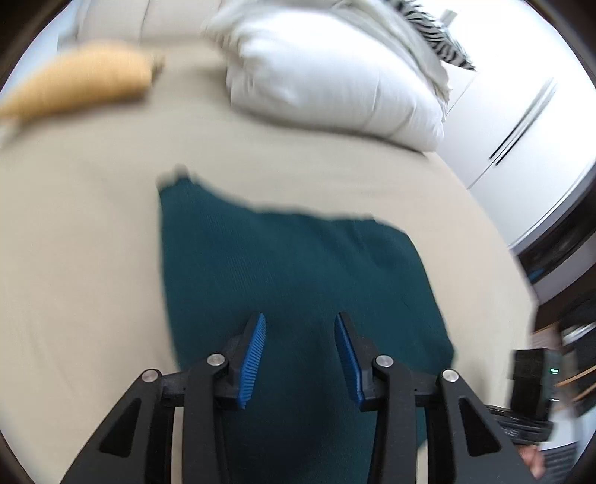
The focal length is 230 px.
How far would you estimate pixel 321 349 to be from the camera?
0.16 metres

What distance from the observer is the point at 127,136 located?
218 mm

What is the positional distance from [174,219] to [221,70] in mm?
628

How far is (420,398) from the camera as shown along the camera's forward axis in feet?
0.21

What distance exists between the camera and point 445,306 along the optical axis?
0.26 meters

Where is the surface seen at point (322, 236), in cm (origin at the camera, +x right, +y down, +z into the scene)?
(2.2, -1.9, 21.6)

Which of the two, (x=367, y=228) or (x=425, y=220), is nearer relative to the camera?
(x=367, y=228)

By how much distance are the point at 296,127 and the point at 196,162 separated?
208 millimetres

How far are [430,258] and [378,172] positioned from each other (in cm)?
18.0

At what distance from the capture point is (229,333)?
14.5cm

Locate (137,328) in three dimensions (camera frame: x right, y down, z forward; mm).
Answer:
(-118, 53, 130)

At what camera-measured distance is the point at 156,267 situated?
0.16 m

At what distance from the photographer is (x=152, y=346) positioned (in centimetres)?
13.0

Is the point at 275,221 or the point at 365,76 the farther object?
the point at 365,76

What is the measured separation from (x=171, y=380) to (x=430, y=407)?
0.10 metres

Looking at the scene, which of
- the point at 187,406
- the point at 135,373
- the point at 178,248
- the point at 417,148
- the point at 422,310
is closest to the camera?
the point at 187,406

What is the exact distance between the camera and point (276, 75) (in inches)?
10.47
